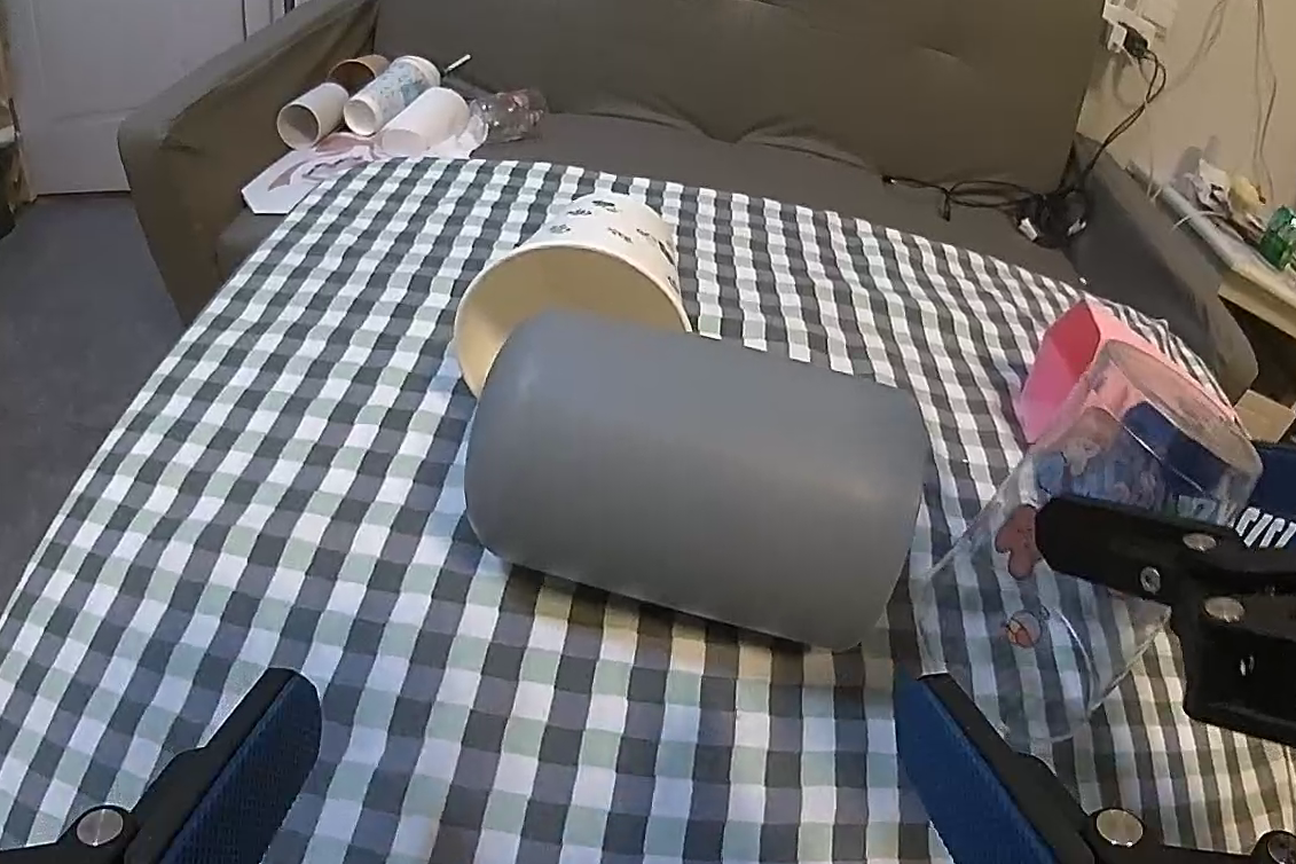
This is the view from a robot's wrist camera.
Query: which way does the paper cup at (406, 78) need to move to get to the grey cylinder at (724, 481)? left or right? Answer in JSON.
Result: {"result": "right"}
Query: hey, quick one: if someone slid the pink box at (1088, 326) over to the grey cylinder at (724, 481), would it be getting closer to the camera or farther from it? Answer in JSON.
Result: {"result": "closer"}
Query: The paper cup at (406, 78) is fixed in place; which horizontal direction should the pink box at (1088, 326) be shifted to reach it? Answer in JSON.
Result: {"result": "left"}
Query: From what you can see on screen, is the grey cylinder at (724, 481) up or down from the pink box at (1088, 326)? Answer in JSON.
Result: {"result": "down"}
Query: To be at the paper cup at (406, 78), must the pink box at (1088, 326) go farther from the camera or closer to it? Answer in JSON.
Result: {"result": "farther"}
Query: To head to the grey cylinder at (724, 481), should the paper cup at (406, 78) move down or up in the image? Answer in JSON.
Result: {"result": "down"}
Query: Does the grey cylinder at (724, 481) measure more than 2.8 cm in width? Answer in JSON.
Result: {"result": true}
